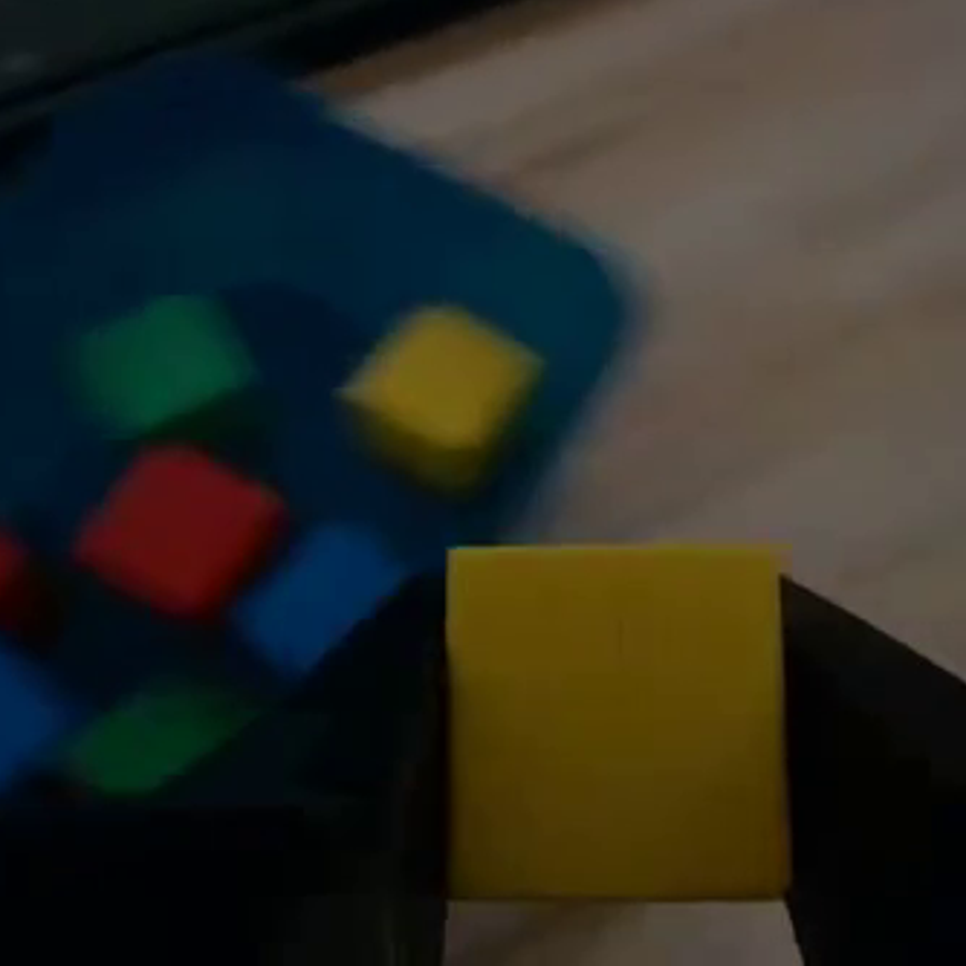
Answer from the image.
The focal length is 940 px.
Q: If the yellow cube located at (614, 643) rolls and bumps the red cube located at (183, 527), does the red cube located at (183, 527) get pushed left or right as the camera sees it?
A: left
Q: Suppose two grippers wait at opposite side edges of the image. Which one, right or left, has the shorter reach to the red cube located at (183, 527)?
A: left
